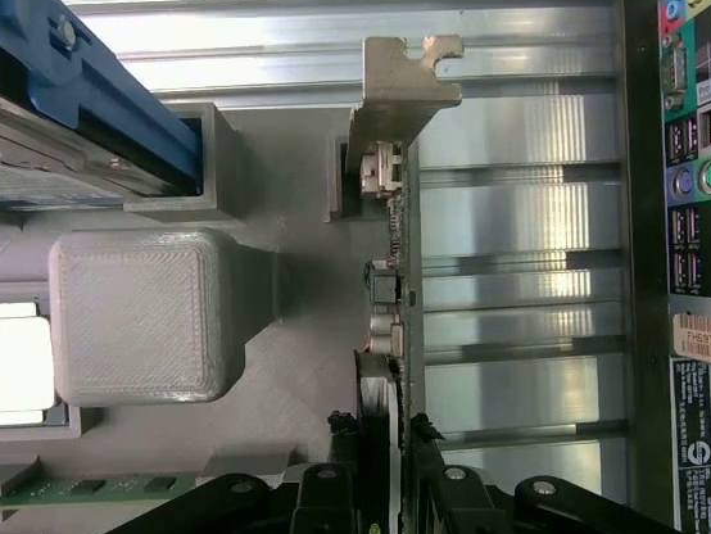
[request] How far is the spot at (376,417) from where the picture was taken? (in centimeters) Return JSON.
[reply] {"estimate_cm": 13.9}
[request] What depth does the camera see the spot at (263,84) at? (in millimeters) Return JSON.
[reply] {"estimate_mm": 226}
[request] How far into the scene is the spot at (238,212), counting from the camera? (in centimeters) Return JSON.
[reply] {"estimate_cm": 21.4}
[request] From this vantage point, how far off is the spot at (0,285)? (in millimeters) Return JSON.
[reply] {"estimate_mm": 207}
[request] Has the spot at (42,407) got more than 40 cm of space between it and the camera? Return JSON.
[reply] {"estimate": false}
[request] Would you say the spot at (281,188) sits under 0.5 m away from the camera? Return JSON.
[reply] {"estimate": true}
